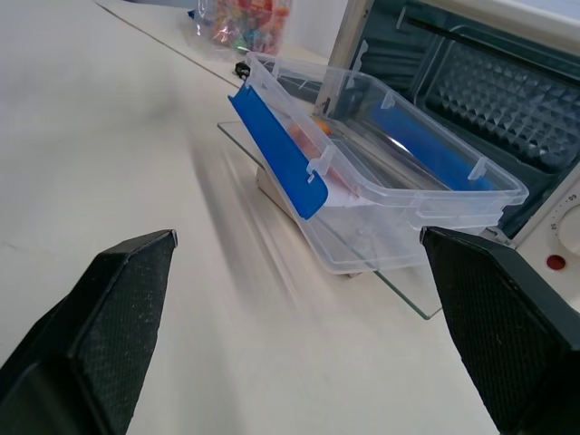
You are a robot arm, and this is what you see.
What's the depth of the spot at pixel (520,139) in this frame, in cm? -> The camera is 36.1 cm from the spot at pixel (520,139).
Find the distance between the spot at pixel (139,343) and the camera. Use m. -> The camera is 0.076 m from the spot at pixel (139,343).
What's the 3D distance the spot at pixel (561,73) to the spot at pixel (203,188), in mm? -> Somewhere around 324 mm.
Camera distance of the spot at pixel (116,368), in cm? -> Depth: 6.6 cm.
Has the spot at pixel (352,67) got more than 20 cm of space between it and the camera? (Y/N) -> Y.
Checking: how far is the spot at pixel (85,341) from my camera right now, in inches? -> Around 2.2 in.
